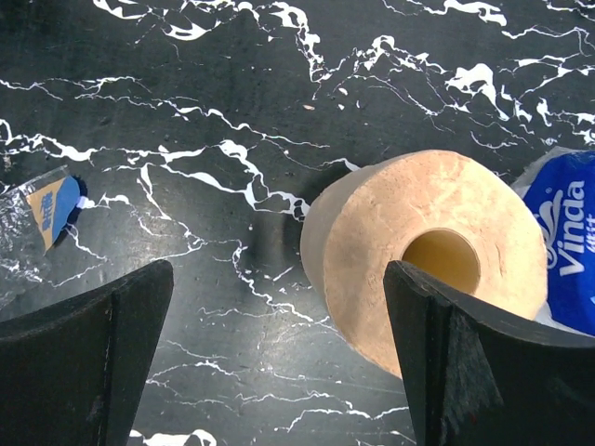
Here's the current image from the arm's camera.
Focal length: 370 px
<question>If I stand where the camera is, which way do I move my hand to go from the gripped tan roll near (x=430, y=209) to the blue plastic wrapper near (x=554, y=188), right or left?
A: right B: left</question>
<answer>A: right</answer>
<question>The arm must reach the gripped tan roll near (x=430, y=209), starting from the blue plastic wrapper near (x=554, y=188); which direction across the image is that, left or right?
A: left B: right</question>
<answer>A: left</answer>
